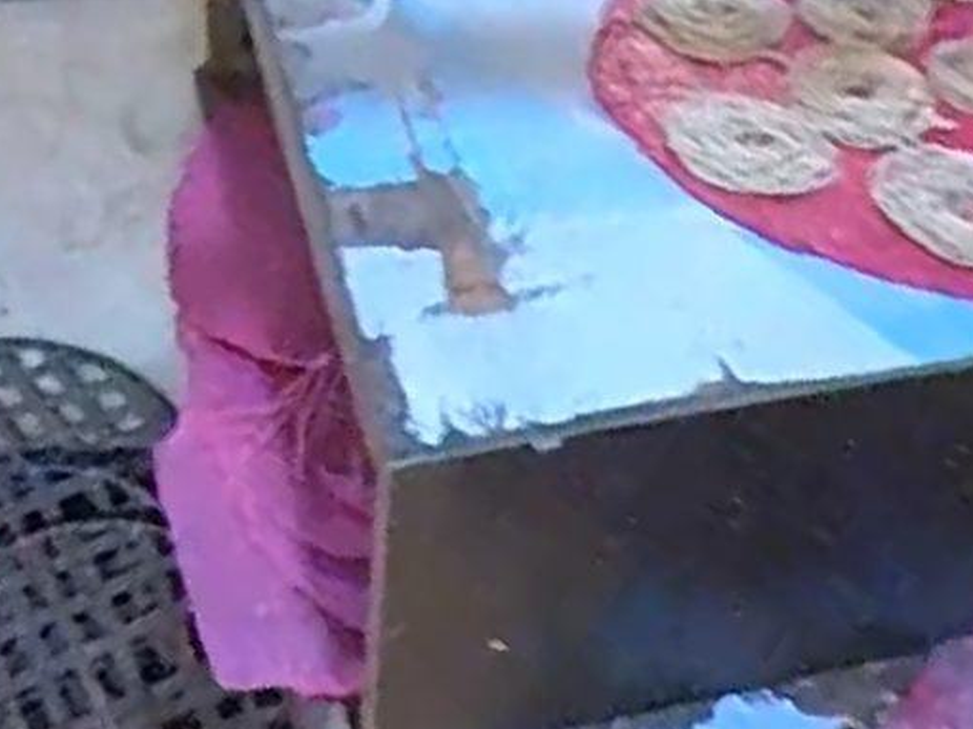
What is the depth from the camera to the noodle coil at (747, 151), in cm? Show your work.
Edges: (664, 133), (835, 154)
True size across the view ≈ 8.3 cm
Size in the image = √((835 - 664)² + (154 - 133)²) = 172 px
Focal length ≈ 1390 px
Depth = focal length × true size / size in the image = 1390 × 8.3 / 172 = 67.1 cm
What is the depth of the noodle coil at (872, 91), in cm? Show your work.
Edges: (790, 97), (933, 98)
True size across the view ≈ 7.3 cm
Size in the image = √((933 - 790)² + (98 - 97)²) = 143 px
Depth = focal length × true size / size in the image = 1390 × 7.3 / 143 = 71.0 cm
